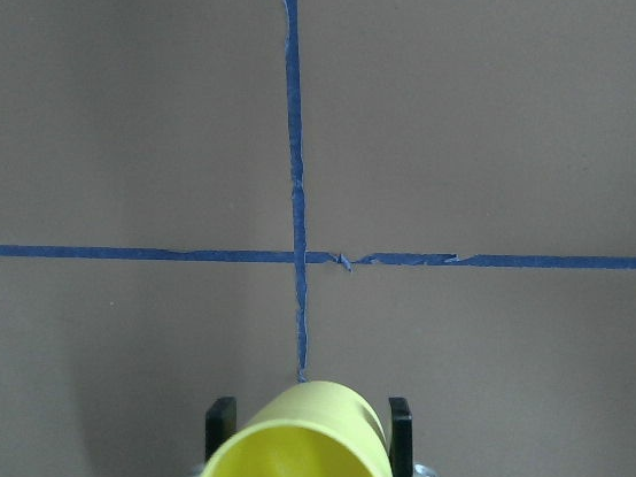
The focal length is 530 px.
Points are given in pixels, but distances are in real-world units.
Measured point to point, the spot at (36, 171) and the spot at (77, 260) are 7.9 cm apart.
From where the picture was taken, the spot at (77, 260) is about 45.3 cm away.
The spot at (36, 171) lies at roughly 43.2 cm from the camera.
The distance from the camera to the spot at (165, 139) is 41.4 cm.
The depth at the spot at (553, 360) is 43.9 cm.
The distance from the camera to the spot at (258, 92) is 39.6 cm.
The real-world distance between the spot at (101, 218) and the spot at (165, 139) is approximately 8.9 cm.
